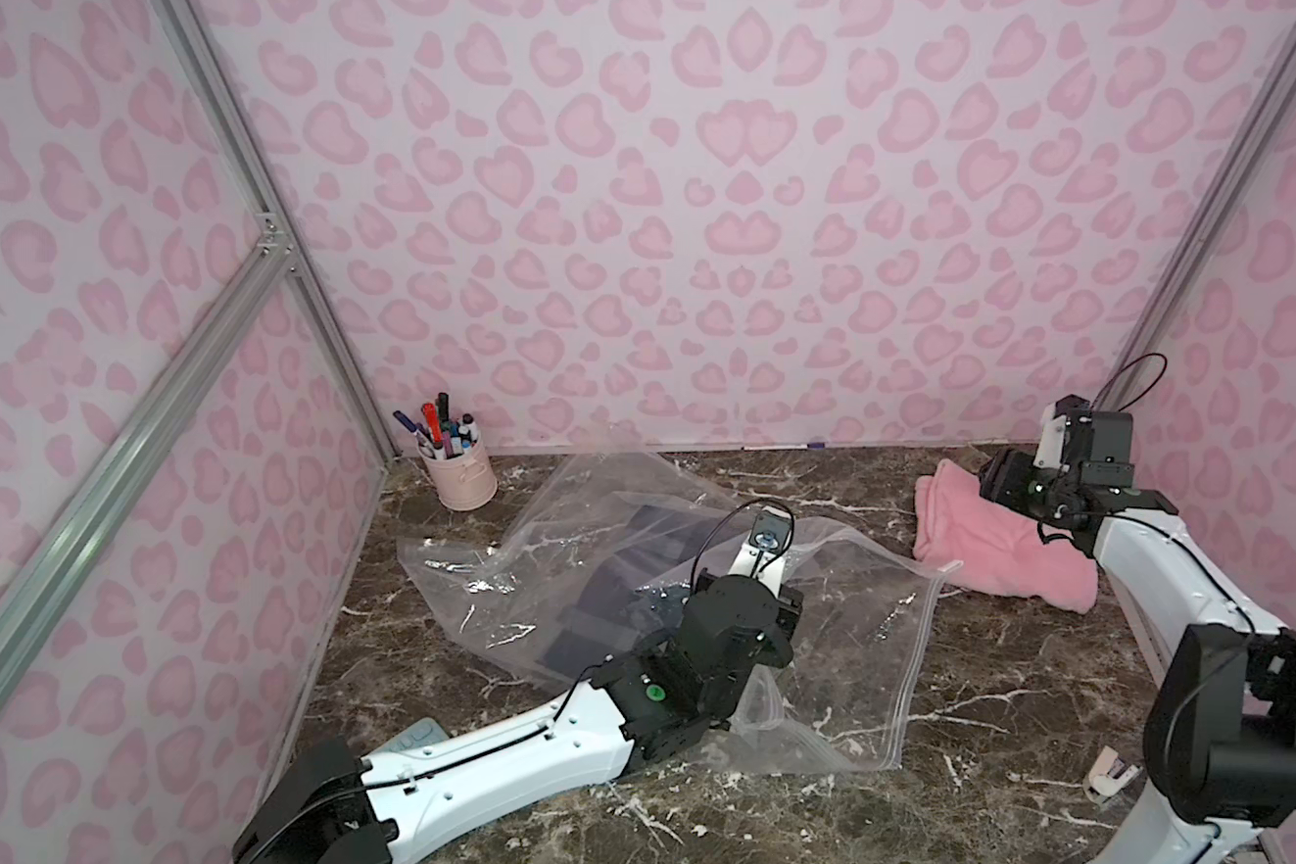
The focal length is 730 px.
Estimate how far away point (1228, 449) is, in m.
0.963
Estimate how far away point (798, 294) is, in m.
1.061
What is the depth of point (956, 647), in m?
0.999
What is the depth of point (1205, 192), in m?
0.939
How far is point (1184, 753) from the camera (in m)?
0.499
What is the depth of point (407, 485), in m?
1.199
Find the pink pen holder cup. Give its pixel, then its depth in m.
(469, 479), 1.104 m
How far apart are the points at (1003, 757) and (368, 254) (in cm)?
105.7
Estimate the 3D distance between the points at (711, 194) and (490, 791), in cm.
78.0
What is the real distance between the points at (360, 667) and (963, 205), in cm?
101.2
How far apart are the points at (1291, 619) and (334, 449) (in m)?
1.309
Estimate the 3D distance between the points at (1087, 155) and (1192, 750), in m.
0.752
